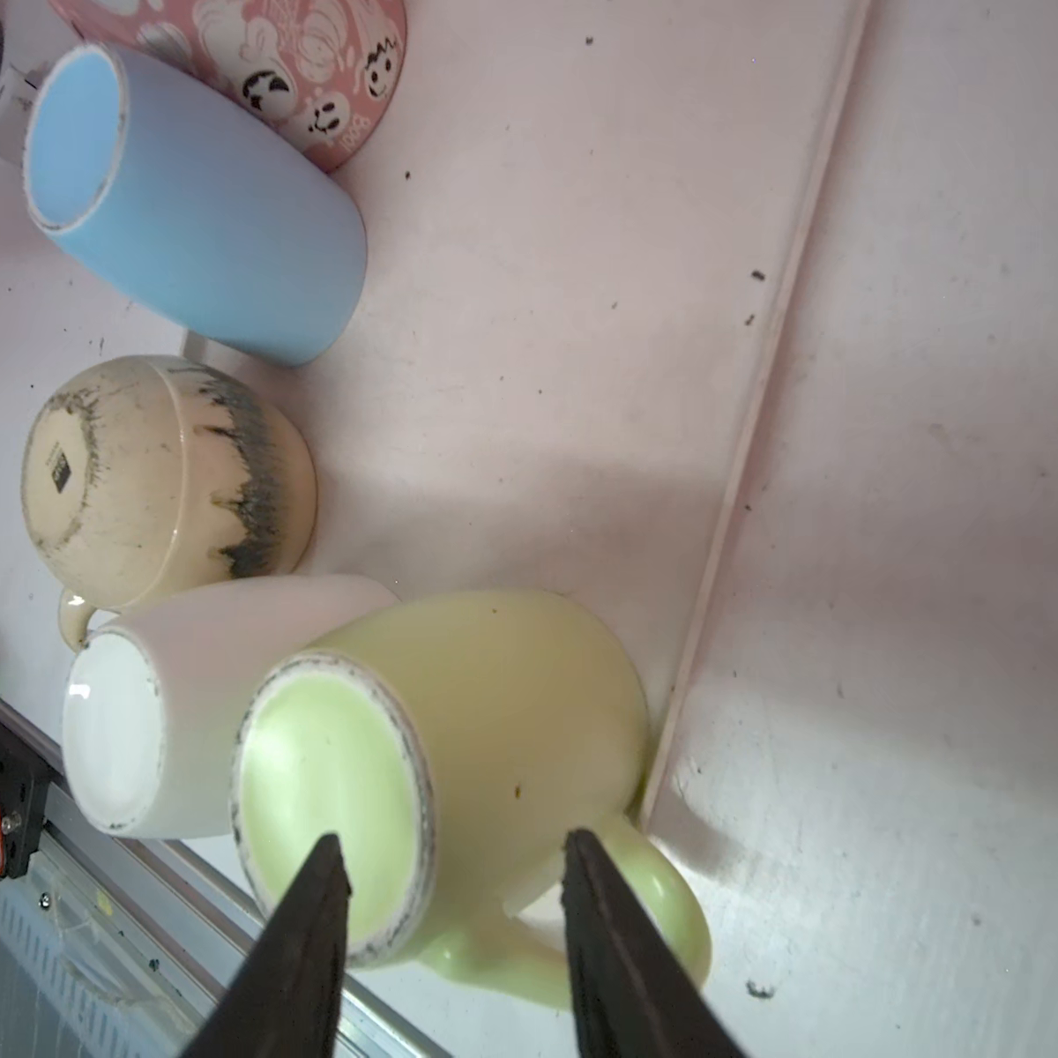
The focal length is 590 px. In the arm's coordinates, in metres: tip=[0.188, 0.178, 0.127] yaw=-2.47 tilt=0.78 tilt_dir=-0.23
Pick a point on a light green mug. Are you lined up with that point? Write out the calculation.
Light green mug: at (446, 736)
Going straight down, the gripper lands at: (514, 808)
Offset right in the image ≈ -0.009 m
Offset up in the image ≈ 0.015 m
Image right, in the arm's axes = (cos(yaw), sin(yaw)) = (cos(-2.47), sin(-2.47)) = (-0.783, -0.622)
Image up, in the arm's axes = (-sin(yaw), cos(yaw)) = (0.622, -0.783)
Move = offset right * image right + offset up * image up = -0.009 * (-0.783, -0.622) + 0.015 * (0.622, -0.783) = (0.016, -0.006) m
Target = tip + move = (0.188, 0.178) + (0.016, -0.006) = (0.204, 0.172) m
Length of the move = sqrt(0.016^2 + (-0.006)^2) = 0.017 m
Lined up (within 0.02 m)? 0.017 < 0.02, so yes
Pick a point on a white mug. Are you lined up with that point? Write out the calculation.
White mug: at (164, 674)
Going straight down, the gripper lands at: (514, 808)
Offset right in the image ≈ -0.094 m
Offset up in the image ≈ 0.021 m
Image right, in the arm's axes = (cos(yaw), sin(yaw)) = (cos(-2.47), sin(-2.47)) = (-0.783, -0.622)
Image up, in the arm's axes = (-sin(yaw), cos(yaw)) = (0.622, -0.783)
Move = offset right * image right + offset up * image up = -0.094 * (-0.783, -0.622) + 0.021 * (0.622, -0.783) = (0.087, 0.042) m
Target = tip + move = (0.188, 0.178) + (0.087, 0.042) = (0.275, 0.220) m
Length of the move = sqrt(0.087^2 + 0.042^2) = 0.097 m
Lined up (within 0.02 m)? 0.097 >= 0.02, so no
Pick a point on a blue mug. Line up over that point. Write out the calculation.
Blue mug: at (170, 189)
Going straight down, the gripper lands at: (514, 808)
Offset right in the image ≈ -0.111 m
Offset up in the image ≈ 0.161 m
Image right, in the arm's axes = (cos(yaw), sin(yaw)) = (cos(-2.47), sin(-2.47)) = (-0.783, -0.622)
Image up, in the arm's axes = (-sin(yaw), cos(yaw)) = (0.622, -0.783)
Move = offset right * image right + offset up * image up = -0.111 * (-0.783, -0.622) + 0.161 * (0.622, -0.783) = (0.187, -0.057) m
Target = tip + move = (0.188, 0.178) + (0.187, -0.057) = (0.375, 0.121) m
Length of the move = sqrt(0.187^2 + (-0.057)^2) = 0.195 m
Already lined up (within 0.02 m)? 0.195 >= 0.02, so no
